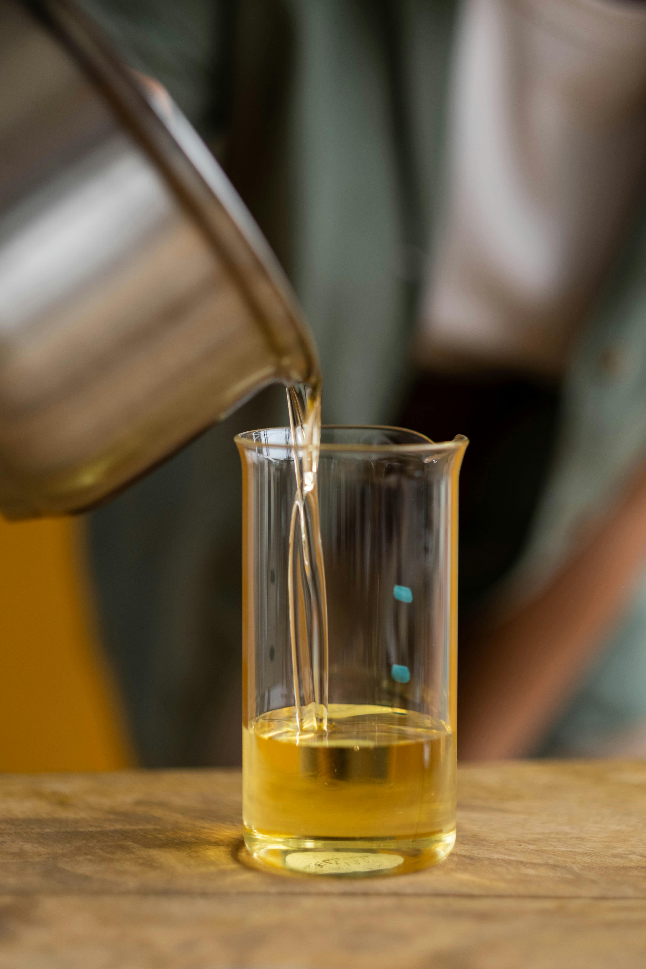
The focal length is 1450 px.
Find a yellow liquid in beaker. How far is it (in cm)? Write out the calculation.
Position in the image: (350, 791)
Endpoints: (245, 791), (454, 791)
Span in the image = 454 - 245 = 209 px
Actual span ~ 5.8 cm
Distance from the camera = focal length * actual span / span in the image = 1450 * 5.8 / 209 = 40.2 cm
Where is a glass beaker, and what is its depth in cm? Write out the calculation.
Position in the image: (371, 655)
Endpoints: (348, 872), (359, 430)
Span in the image = sqrt((359 - 348)**2 + (872 - 430)**2) = 442 px
Actual span ~ 12.5 cm
Distance from the camera = focal length * actual span / span in the image = 1450 * 12.5 / 442 = 41.0 cm
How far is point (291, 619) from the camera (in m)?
0.41
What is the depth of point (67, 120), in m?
0.36
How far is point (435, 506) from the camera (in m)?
0.41
